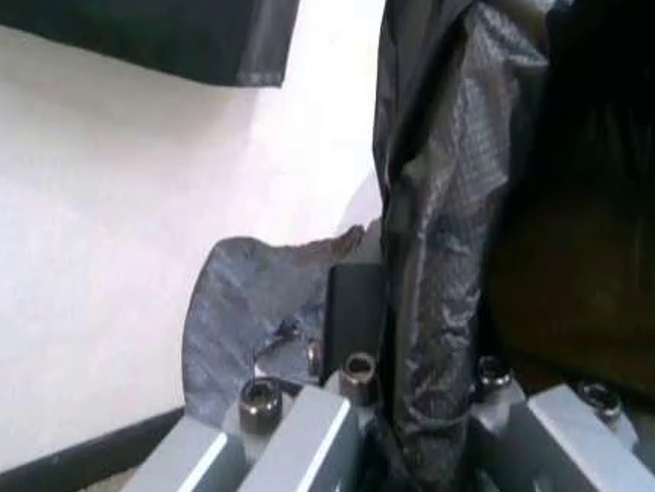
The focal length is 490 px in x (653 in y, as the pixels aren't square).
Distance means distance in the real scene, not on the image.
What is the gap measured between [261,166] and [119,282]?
175 millimetres

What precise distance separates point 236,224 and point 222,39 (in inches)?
8.33

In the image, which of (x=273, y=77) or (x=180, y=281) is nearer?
(x=273, y=77)

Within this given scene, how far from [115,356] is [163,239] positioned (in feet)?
0.380

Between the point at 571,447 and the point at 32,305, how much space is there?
478 millimetres

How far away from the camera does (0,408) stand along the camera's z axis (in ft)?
1.542

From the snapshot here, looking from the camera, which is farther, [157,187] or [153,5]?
[157,187]

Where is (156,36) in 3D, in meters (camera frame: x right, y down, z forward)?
(-0.120, -0.110, 0.352)

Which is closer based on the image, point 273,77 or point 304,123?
point 273,77

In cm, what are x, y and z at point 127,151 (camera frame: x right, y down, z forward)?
(-17.6, -6.2, 44.2)

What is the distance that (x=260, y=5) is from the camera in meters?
0.402

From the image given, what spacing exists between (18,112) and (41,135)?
0.021 m

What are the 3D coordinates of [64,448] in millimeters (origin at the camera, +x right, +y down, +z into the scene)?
(-288, 167, 547)

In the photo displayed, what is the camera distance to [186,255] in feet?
1.787

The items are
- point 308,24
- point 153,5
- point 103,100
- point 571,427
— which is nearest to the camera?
point 571,427

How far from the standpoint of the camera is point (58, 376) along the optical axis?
1.635 feet

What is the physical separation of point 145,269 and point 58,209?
10.9 centimetres

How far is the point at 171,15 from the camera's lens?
35.3 centimetres

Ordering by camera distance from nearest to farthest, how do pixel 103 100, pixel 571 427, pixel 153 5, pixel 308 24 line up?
pixel 571 427 → pixel 153 5 → pixel 103 100 → pixel 308 24

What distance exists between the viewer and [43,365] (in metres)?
0.481

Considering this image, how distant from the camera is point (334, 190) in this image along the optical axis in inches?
26.49

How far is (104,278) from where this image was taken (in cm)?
48.5

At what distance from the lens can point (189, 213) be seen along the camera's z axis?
520 mm
